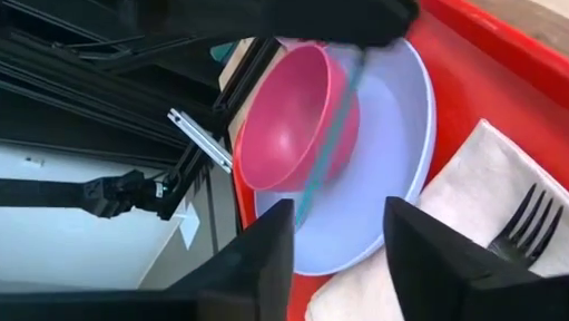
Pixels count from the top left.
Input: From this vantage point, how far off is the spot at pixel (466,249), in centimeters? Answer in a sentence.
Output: The spot at pixel (466,249) is at a depth of 6.9 cm.
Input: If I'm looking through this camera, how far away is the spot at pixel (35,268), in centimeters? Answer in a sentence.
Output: In this image, the depth of the spot at pixel (35,268) is roughly 287.5 cm.
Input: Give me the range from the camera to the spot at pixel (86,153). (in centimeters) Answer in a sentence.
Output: In camera coordinates, the spot at pixel (86,153) has a depth of 265.8 cm.
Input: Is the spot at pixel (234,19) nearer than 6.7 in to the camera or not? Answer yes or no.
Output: Yes.
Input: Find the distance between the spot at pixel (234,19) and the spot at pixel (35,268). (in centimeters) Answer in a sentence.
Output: The actual distance between the spot at pixel (234,19) and the spot at pixel (35,268) is close to 346.8 cm.
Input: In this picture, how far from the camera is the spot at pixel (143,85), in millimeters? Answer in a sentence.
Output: The z-distance from the camera to the spot at pixel (143,85) is 614 mm.
